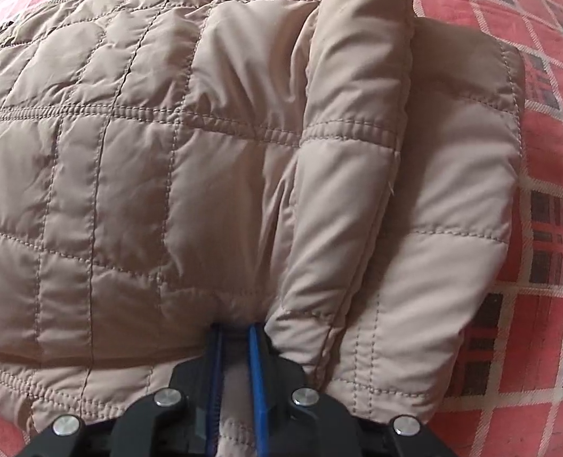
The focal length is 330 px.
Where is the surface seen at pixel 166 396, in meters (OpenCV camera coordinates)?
(-0.026, 0.039, 0.067)

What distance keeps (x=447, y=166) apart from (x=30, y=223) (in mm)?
157

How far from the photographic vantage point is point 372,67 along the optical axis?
0.10m

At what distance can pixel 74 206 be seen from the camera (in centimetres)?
10.2

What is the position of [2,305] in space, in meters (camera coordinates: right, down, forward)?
(-0.116, 0.030, 0.098)

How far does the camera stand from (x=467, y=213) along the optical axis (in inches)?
3.75

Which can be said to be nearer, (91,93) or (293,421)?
(293,421)

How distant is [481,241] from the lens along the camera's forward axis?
9.1cm

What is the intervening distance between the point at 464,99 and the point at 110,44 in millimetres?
146

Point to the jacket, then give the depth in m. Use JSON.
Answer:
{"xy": [88, 174], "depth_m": 0.103}

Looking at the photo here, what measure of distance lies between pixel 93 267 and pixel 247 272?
5.5cm

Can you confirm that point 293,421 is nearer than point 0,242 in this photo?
Yes

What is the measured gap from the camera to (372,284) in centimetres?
10.1

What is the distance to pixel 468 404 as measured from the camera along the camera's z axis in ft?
0.37

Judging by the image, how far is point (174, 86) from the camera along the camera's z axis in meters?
0.11

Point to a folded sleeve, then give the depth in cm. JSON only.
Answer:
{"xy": [349, 163], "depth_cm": 9.5}

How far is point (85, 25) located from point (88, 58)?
0.03m

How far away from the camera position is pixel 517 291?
0.12 m
